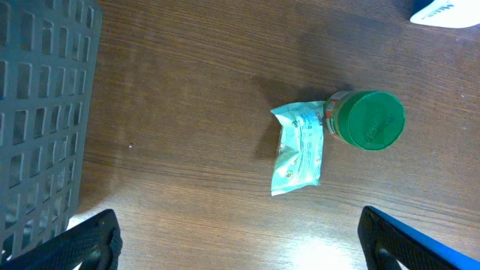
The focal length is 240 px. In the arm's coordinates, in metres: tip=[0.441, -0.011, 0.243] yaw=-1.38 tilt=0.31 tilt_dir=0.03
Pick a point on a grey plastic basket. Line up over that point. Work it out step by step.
Grey plastic basket: at (49, 27)
Where the gripper would land: (231, 132)
Offset right in the image ~ -0.162 m
Offset up in the image ~ 0.110 m
Image right, in the arm's axes = (cos(yaw), sin(yaw)) = (cos(-1.38), sin(-1.38)) = (0.190, -0.982)
Image up, in the arm's axes = (-sin(yaw), cos(yaw)) = (0.982, 0.190)
Move = offset right * image right + offset up * image up = -0.162 * (0.190, -0.982) + 0.110 * (0.982, 0.190) = (0.077, 0.180) m
Goal = tip + move = (0.441, -0.011) + (0.077, 0.180) = (0.518, 0.169) m
Length of the move = sqrt(0.077**2 + 0.180**2) = 0.196 m
Lined up before moving (within 0.02 m)? 0.196 >= 0.02, so no
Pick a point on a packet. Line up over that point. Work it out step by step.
Packet: at (298, 115)
Where the gripper would land: (231, 132)
Offset right in the image ~ 0.082 m
Offset up in the image ~ 0.028 m
Image right, in the arm's axes = (cos(yaw), sin(yaw)) = (cos(-1.38), sin(-1.38)) = (0.190, -0.982)
Image up, in the arm's axes = (-sin(yaw), cos(yaw)) = (0.982, 0.190)
Move = offset right * image right + offset up * image up = 0.082 * (0.190, -0.982) + 0.028 * (0.982, 0.190) = (0.043, -0.075) m
Goal = tip + move = (0.441, -0.011) + (0.043, -0.075) = (0.484, -0.086) m
Length of the move = sqrt(0.043**2 + (-0.075)**2) = 0.086 m
Lined up before moving (within 0.02 m)? 0.086 >= 0.02, so no
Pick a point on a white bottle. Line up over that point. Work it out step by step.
White bottle: at (447, 13)
Where the gripper would land: (231, 132)
Offset right in the image ~ 0.262 m
Offset up in the image ~ 0.152 m
Image right, in the arm's axes = (cos(yaw), sin(yaw)) = (cos(-1.38), sin(-1.38)) = (0.190, -0.982)
Image up, in the arm's axes = (-sin(yaw), cos(yaw)) = (0.982, 0.190)
Move = offset right * image right + offset up * image up = 0.262 * (0.190, -0.982) + 0.152 * (0.982, 0.190) = (0.199, -0.228) m
Goal = tip + move = (0.441, -0.011) + (0.199, -0.228) = (0.640, -0.239) m
Length of the move = sqrt(0.199**2 + (-0.228)**2) = 0.303 m
Lined up before moving (within 0.02 m)? 0.303 >= 0.02, so no
